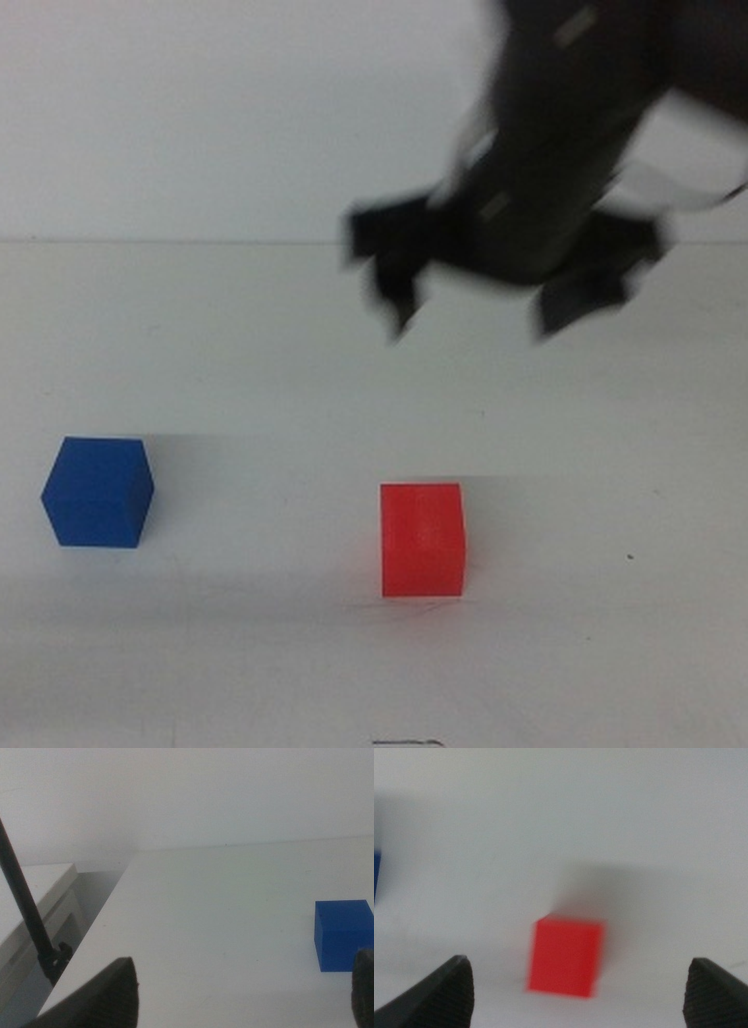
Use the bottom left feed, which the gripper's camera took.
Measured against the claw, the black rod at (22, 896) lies left.
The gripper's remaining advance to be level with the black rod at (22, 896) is 29 cm.
